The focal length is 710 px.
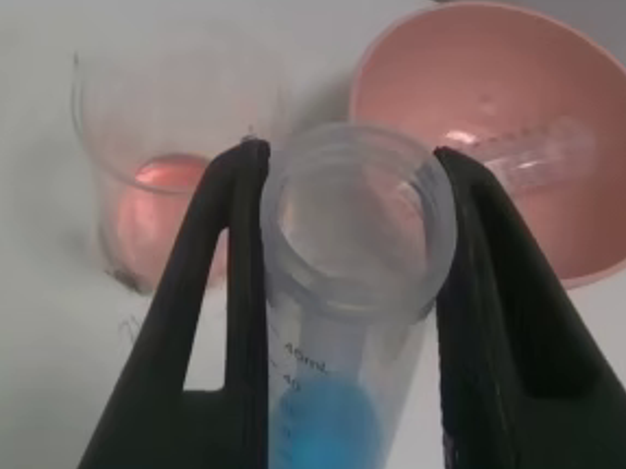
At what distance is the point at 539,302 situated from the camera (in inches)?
3.62

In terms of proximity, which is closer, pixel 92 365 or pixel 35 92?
pixel 92 365

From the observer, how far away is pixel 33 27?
0.383 m

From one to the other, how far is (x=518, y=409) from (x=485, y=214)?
34mm

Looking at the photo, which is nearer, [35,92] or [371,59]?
[371,59]

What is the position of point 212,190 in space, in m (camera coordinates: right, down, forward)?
(-0.016, -0.007, 0.112)

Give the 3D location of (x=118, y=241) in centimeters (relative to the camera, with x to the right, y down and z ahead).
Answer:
(-9.3, 0.3, 33.6)

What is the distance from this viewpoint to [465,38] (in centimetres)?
35.6

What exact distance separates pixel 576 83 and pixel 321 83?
0.135 m

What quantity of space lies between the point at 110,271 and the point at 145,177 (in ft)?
0.168

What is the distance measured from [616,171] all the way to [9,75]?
1.029 ft

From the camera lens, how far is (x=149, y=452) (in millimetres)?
73

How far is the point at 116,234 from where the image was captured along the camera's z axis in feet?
1.109

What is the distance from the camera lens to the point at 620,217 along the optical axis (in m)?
0.332

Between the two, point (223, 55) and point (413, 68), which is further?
point (223, 55)

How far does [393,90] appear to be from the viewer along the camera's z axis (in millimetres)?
356

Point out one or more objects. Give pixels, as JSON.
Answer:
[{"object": "empty clear tube", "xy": [537, 147]}]

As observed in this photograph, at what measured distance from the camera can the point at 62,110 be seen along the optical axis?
1.192 ft
